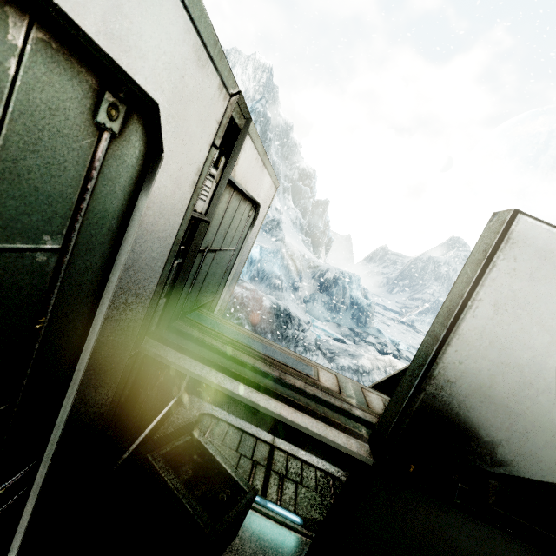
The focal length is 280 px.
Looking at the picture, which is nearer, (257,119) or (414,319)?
(257,119)

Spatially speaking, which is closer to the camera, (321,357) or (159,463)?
(159,463)

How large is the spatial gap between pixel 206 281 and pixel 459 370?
5.47ft

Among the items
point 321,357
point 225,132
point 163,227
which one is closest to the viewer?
point 163,227

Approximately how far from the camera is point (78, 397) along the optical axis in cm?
110

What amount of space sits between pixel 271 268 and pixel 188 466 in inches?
831

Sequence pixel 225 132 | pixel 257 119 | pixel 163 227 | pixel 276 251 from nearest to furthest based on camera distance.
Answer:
1. pixel 163 227
2. pixel 225 132
3. pixel 276 251
4. pixel 257 119

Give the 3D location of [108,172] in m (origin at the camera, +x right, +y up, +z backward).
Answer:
(-0.48, 0.30, -0.78)

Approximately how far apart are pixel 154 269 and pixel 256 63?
5080 centimetres

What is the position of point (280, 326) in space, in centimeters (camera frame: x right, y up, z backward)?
(11, -236, -1362)

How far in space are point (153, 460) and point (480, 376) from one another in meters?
2.05

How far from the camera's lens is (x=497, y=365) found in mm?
1256

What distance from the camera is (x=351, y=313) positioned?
29.2m

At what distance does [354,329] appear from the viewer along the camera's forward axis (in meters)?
26.3

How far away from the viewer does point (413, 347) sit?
33.3m

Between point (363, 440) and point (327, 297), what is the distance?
27.6 m

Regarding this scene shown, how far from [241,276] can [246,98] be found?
101 ft

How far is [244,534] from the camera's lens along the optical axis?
2131 mm

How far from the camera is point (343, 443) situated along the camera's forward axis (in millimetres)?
1389

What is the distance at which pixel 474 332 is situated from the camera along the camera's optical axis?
1252mm

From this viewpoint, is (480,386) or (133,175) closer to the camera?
(133,175)

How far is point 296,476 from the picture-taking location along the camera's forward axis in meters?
2.90

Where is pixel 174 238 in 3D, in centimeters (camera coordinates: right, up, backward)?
(-47, 18, -127)
